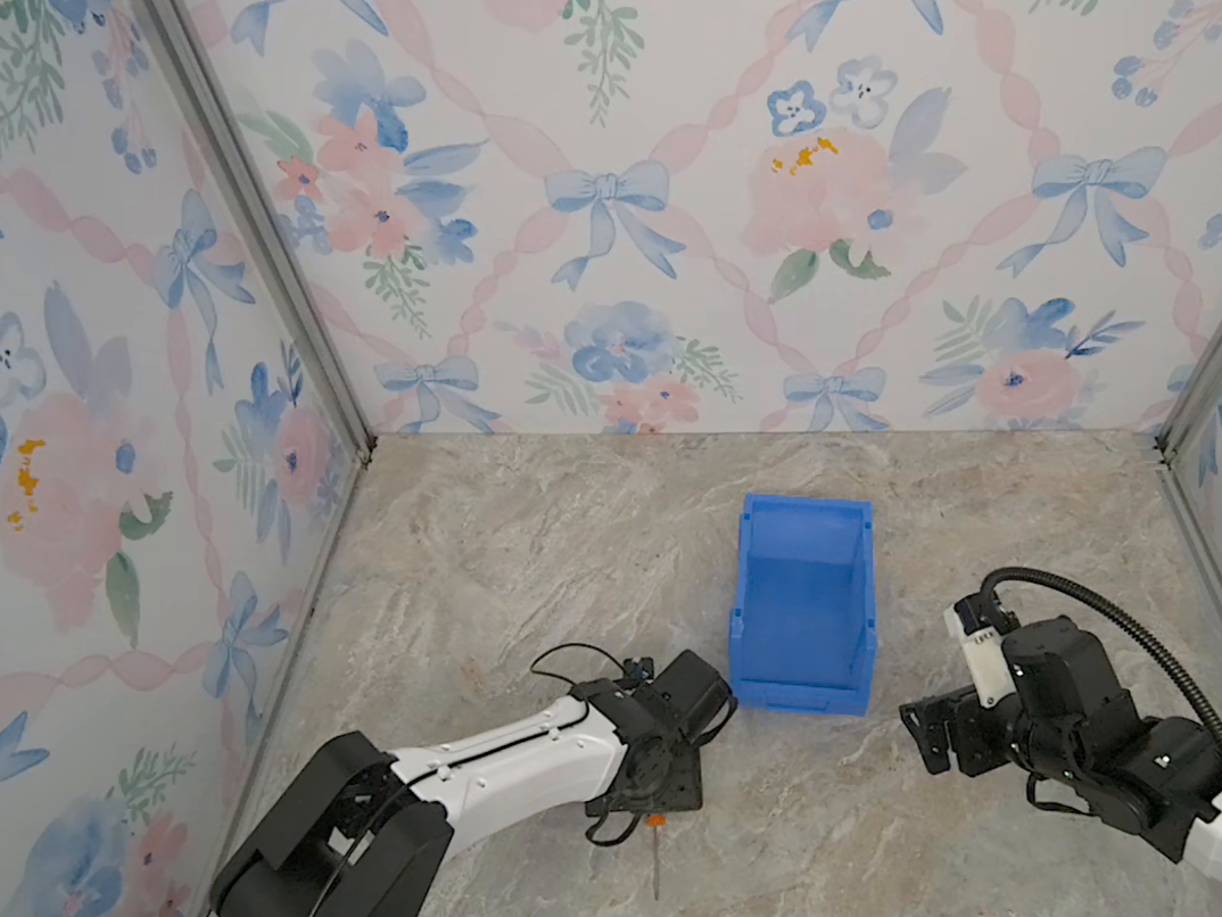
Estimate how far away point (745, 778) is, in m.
0.916
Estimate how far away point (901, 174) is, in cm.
95.7
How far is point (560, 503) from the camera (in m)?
1.153
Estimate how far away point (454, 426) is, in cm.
124.8
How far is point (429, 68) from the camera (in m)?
0.871
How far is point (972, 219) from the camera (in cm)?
100.1
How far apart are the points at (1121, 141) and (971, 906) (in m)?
0.819
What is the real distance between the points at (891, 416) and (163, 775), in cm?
98.3
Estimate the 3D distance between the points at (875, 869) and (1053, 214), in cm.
76.1
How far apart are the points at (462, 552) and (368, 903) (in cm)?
70.5
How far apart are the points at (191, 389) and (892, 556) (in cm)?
82.1
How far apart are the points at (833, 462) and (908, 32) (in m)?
0.538
